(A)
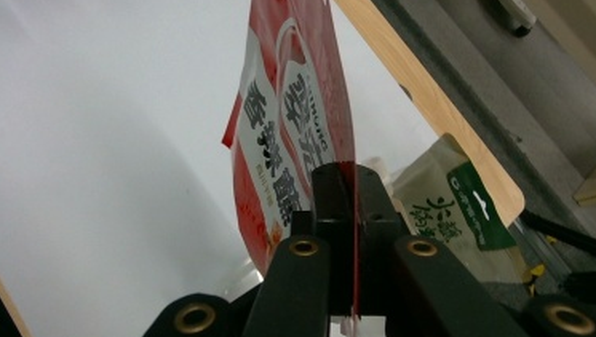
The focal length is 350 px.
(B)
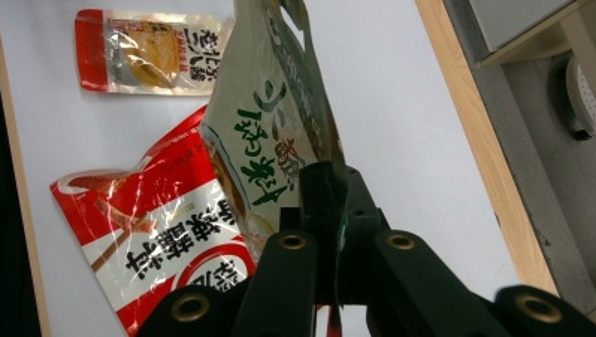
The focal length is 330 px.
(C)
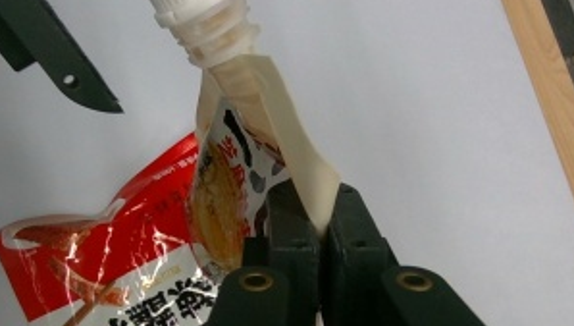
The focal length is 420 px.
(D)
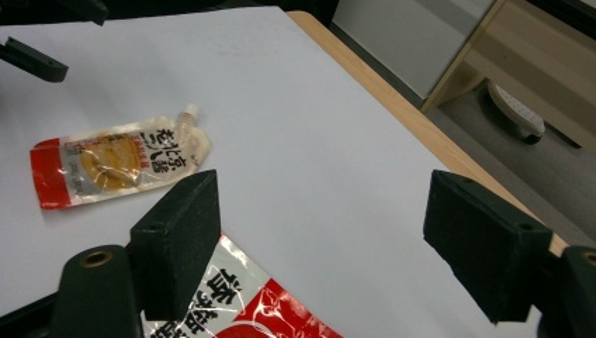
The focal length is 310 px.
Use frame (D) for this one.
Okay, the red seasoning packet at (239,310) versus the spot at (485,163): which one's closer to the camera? the red seasoning packet at (239,310)
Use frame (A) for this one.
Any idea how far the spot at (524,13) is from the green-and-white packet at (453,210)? about 67.8 inches
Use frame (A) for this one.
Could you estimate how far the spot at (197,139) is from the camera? about 15.2 inches
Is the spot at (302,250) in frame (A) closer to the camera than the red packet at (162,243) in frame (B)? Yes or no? yes
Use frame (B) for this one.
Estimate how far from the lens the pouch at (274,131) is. about 4.7 inches
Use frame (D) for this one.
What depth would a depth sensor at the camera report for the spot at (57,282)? about 9.5 inches
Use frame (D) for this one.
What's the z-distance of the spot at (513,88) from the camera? about 48.1 inches
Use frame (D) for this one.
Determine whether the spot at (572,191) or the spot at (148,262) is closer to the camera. the spot at (148,262)
